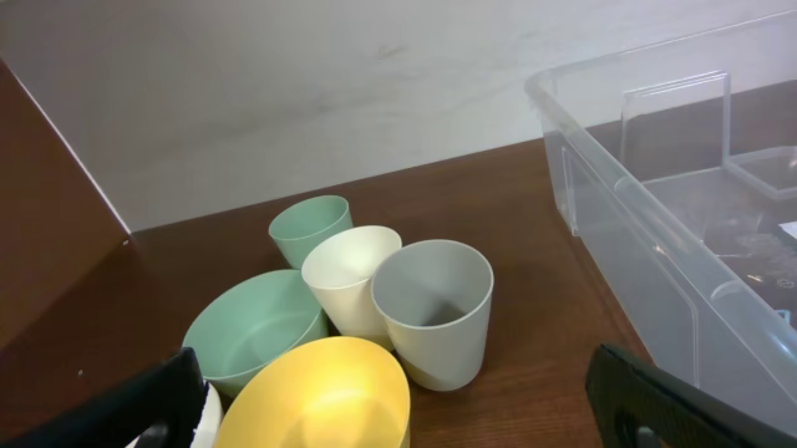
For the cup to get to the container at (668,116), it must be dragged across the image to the right.
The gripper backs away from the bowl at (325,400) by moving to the right.
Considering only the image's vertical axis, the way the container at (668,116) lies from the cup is up.
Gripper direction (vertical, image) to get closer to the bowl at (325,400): down.
